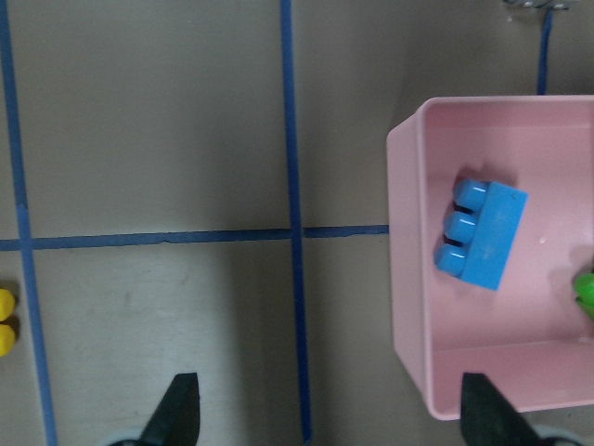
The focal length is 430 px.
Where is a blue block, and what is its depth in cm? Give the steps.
Location: (484, 228)
Opposite edges: (463, 279), (494, 182)
Span in the image = √((494 − 463)² + (279 − 182)²) = 102 px
Real span ≈ 9.5 cm
Depth = focal length × real span / span in the image = 430 × 9.5 / 102 = 40.0 cm
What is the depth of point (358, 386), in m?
0.455
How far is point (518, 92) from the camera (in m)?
0.419
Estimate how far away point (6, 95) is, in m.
0.371
